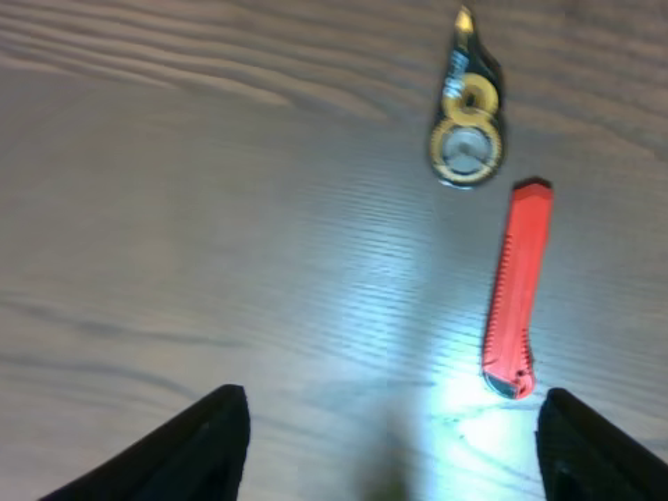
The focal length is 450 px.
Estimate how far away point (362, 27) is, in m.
0.264
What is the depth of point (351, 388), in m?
0.348
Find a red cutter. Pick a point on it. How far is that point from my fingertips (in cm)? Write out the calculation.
Where the fingertips would meet: at (384, 411), depth ≈ 9.5 cm
Red cutter: at (508, 373), depth ≈ 30.6 cm
Forward = object depth - fingertip depth = 30.6 - 9.5 = 21.1 cm
Right of the fingertips ≈ 8.2 cm
Down from the fingertips ≈ 4.9 cm
Distance = √(forward² + right² + down²) = √(21.1² + 8.2² + 4.9²) = 23.2 cm
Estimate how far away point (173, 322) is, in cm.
35.2
